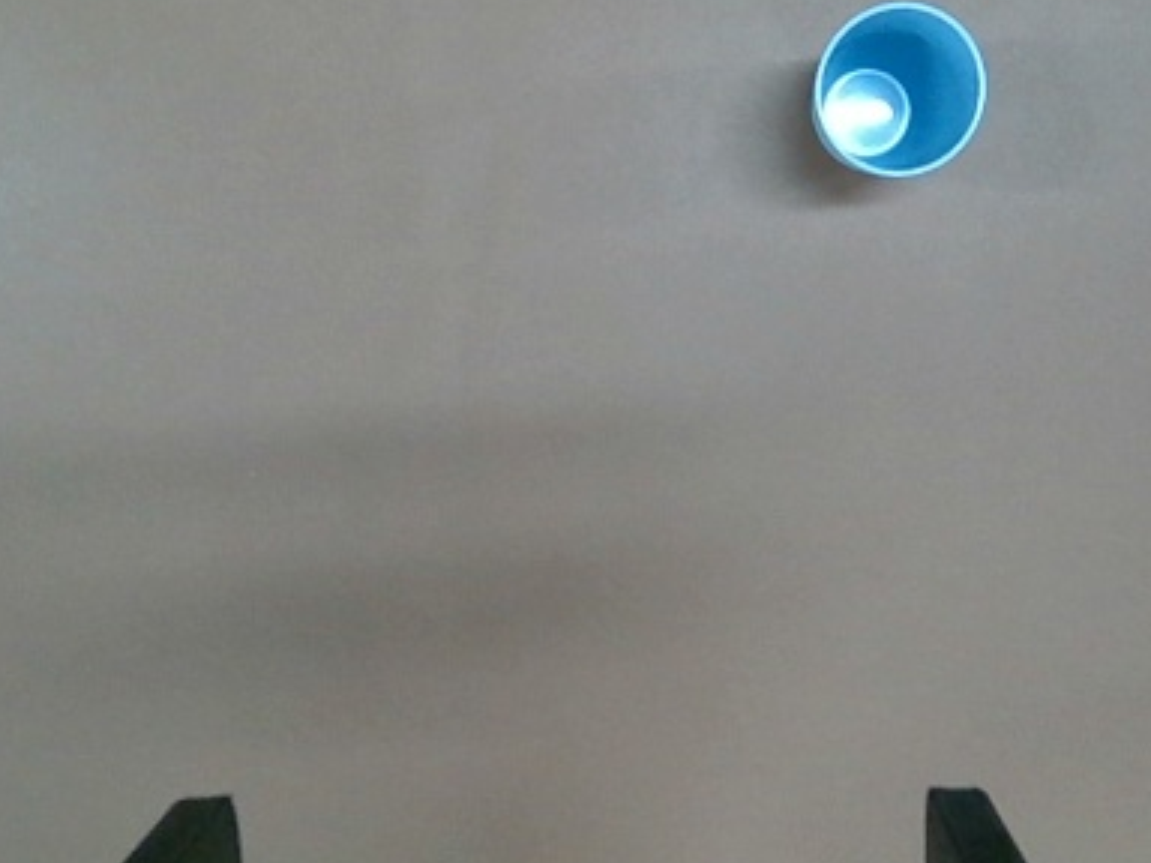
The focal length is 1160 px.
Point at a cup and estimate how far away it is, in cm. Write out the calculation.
Pixel: (903, 76)
Edge pixels: (899, 1), (899, 175)
Apparent size = 175 - 1 = 174 px
Real size: about 8.8 cm
Depth = focal length * real size / apparent size = 1160 * 8.8 / 174 = 58.7 cm
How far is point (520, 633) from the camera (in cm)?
68.7
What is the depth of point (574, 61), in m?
0.64
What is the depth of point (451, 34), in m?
0.64
